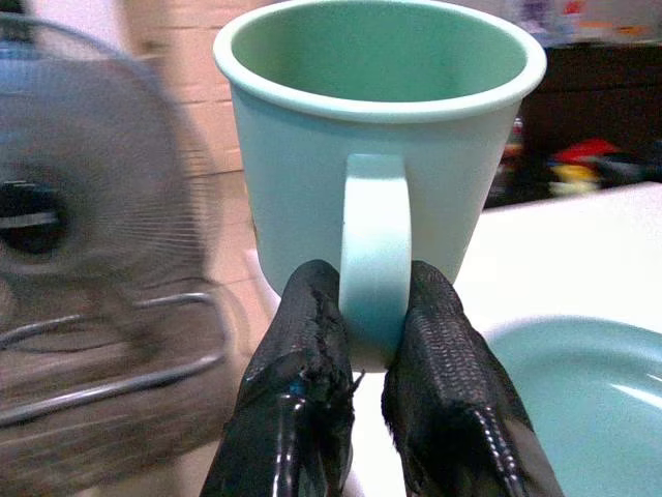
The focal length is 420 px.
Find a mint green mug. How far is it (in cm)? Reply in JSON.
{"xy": [378, 136], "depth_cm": 8.6}
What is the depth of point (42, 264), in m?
0.554
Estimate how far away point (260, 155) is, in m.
0.110
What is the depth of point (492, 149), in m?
0.104
